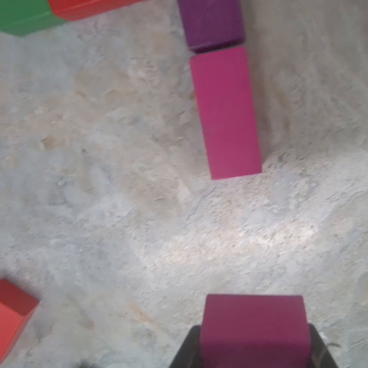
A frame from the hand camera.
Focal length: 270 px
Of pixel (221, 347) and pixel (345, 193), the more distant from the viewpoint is pixel (345, 193).
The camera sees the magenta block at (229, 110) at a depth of 6 inches.
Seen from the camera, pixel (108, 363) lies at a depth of 9 inches.
